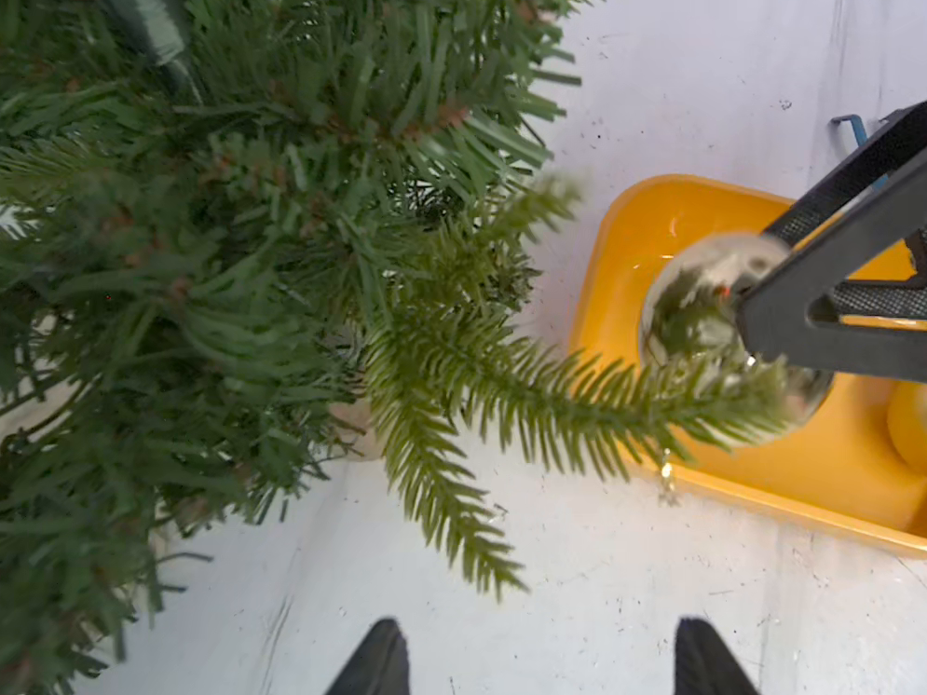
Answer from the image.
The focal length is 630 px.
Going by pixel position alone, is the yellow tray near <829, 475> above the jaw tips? yes
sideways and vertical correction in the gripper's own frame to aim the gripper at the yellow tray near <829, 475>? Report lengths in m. 0.158 meters to the right, then 0.158 meters down
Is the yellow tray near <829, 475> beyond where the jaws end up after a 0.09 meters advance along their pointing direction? yes
